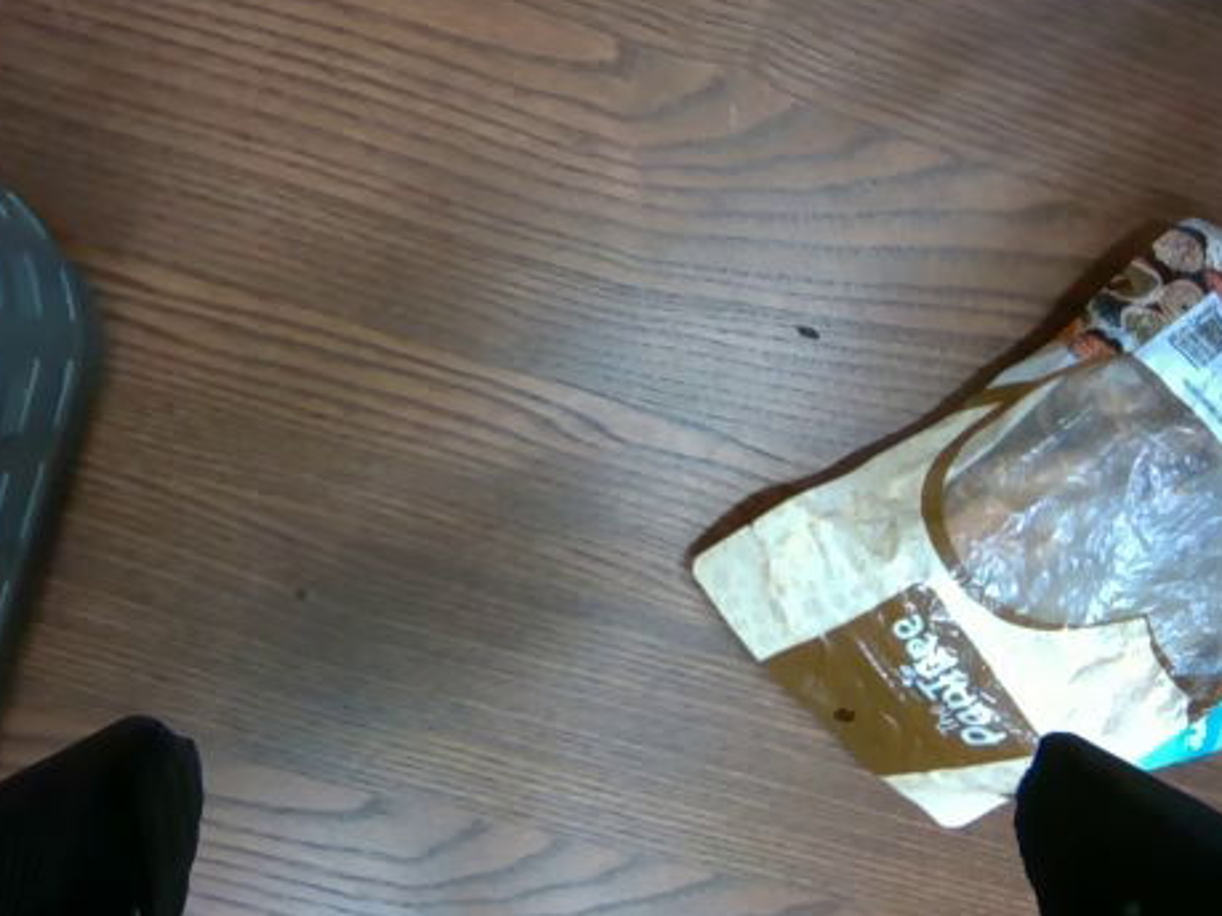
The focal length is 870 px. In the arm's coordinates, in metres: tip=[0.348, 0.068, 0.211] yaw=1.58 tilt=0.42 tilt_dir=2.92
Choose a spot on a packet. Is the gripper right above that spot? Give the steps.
Packet: at (1063, 568)
Where the gripper would land: (537, 527)
Gap right in the image ≈ 0.169 m
Gap up in the image ≈ -0.008 m
Image right, in the arm's axes = (cos(yaw), sin(yaw)) = (cos(1.58), sin(1.58)) = (-0.009, 1.000)
Image up, in the arm's axes = (-sin(yaw), cos(yaw)) = (-1.000, -0.009)
Move = gap right × image right + gap up × image up = 0.169 × (-0.009, 1.000) + (-0.008) × (-1.000, -0.009) = (0.006, 0.169) m
Target = tip + move = (0.348, 0.068) + (0.006, 0.169) = (0.354, 0.237) m
Length of the move = √(0.006² + 0.169²) = 0.169 m
Lined up (within 0.02 m)? 0.169 ≥ 0.02, so no
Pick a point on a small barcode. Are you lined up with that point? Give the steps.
Small barcode: at (1199, 339)
Where the gripper would land: (537, 527)
Gap right in the image ≈ 0.219 m
Gap up in the image ≈ 0.069 m
Image right, in the arm's axes = (cos(yaw), sin(yaw)) = (cos(1.58), sin(1.58)) = (-0.009, 1.000)
Image up, in the arm's axes = (-sin(yaw), cos(yaw)) = (-1.000, -0.009)
Move = gap right × image right + gap up × image up = 0.219 × (-0.009, 1.000) + 0.069 × (-1.000, -0.009) = (-0.071, 0.218) m
Target = tip + move = (0.348, 0.068) + (-0.071, 0.218) = (0.277, 0.286) m
Length of the move = √((-0.071)² + 0.218²) = 0.229 m
Lined up (within 0.02 m)? 0.229 ≥ 0.02, so no
